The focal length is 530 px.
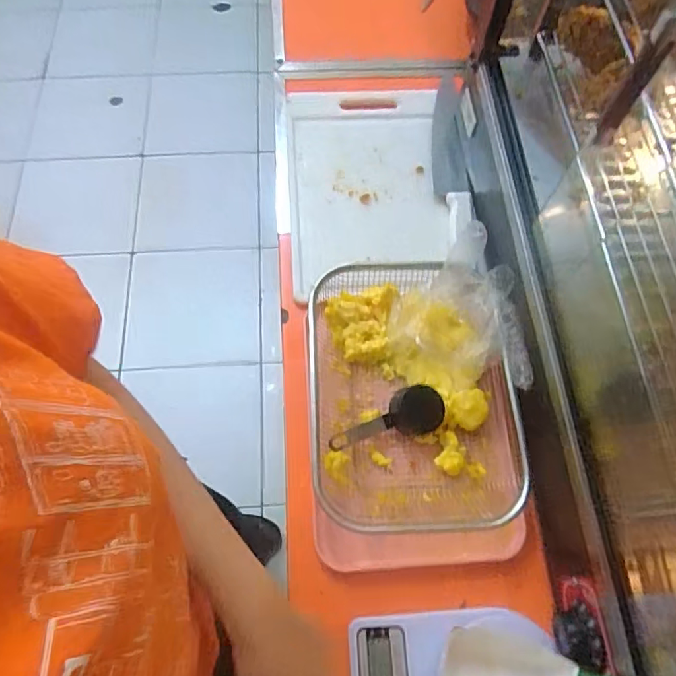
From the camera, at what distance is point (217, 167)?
73.16 inches

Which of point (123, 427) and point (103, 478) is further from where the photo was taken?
point (123, 427)

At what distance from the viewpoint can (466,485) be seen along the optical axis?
561 millimetres

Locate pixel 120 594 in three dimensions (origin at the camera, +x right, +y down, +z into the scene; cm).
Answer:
(-9.5, 11.2, 23.1)

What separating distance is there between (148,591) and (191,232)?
1.78 m

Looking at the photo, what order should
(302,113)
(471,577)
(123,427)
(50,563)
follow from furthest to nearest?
(302,113) > (471,577) > (123,427) > (50,563)

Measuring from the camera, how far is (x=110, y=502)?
23.9 cm

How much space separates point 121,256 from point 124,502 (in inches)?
61.59

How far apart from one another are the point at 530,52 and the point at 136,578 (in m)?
0.72

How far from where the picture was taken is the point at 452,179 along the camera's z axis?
0.72 metres

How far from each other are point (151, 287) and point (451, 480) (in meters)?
1.33

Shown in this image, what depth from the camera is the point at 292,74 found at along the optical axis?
818 millimetres

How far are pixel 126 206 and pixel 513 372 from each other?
168.5cm

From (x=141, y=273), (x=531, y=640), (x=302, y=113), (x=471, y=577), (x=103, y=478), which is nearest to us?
(x=103, y=478)

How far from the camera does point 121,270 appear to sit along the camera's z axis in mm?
1670

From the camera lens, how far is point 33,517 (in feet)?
0.69

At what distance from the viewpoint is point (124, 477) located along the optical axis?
0.822 feet

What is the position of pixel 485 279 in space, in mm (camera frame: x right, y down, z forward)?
(161, -64, 573)

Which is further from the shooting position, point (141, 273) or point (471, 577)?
point (141, 273)

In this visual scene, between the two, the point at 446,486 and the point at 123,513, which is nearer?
the point at 123,513

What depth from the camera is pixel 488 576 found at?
529mm

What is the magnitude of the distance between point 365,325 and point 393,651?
33.4 cm

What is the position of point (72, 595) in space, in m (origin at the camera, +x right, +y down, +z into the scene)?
(-0.108, 0.105, 0.215)
